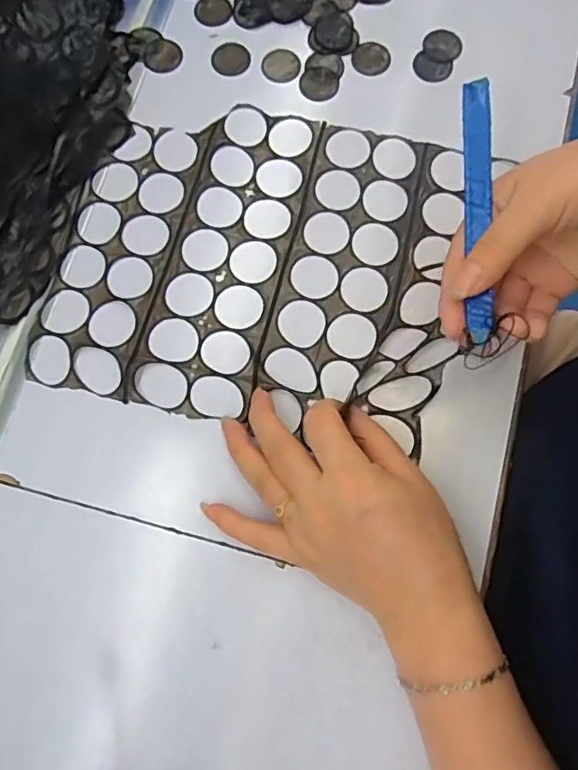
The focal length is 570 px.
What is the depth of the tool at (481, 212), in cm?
30.2
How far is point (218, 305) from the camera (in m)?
0.38
